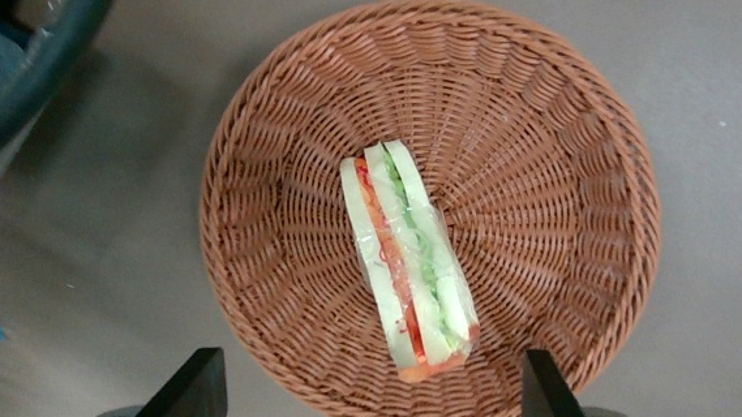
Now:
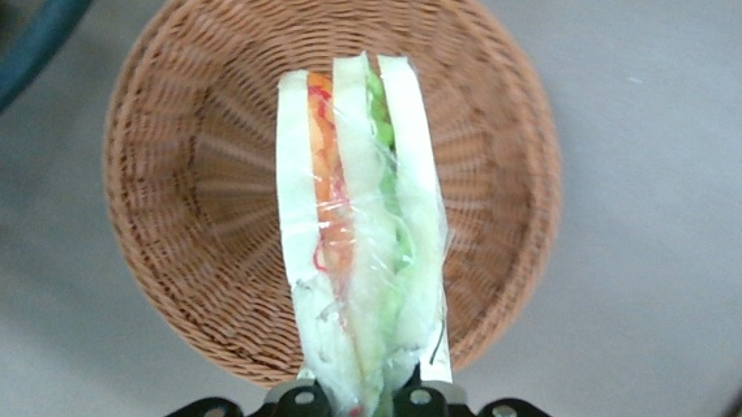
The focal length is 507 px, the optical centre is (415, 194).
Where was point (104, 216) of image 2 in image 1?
[185, 256]
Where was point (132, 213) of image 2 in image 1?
[227, 259]
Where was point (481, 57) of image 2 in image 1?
[581, 108]
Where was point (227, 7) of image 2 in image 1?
[326, 58]
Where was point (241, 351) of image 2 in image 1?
[334, 393]
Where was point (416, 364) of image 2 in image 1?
moved
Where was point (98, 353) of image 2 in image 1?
hidden
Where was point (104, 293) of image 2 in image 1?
[184, 331]
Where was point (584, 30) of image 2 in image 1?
[673, 75]
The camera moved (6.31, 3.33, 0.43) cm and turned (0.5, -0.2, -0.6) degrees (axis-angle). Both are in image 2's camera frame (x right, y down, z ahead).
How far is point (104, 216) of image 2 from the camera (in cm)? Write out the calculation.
Same point in image 1: (185, 256)
Lens distortion: small
Without the rotation = (185, 256) rotated by (-0.5, 0.2, 0.6) degrees = (186, 258)
Disparity in x = 186 - 104 = 82 px
Pixels from centre = 186 - 415 = -229 px
Depth = (focal length * move right - pixels from centre * move ahead) / disparity = (507 * 6.31 - (-229) * 0.43) / 82 = (3199.17 - (-98.47)) / 82 = 3297.64 / 82 = 40.2 cm
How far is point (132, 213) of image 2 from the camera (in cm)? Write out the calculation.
Same point in image 1: (227, 259)
Lens distortion: small
Without the rotation = (227, 259) rotated by (-0.5, 0.2, 0.6) degrees = (228, 261)
Disparity in x = 228 - 132 = 96 px
Pixels from centre = 228 - 415 = -187 px
Depth = (focal length * move right - pixels from centre * move ahead) / disparity = (507 * 6.31 - (-187) * 0.43) / 96 = (3199.17 - (-80.41)) / 96 = 3279.58 / 96 = 34.2 cm
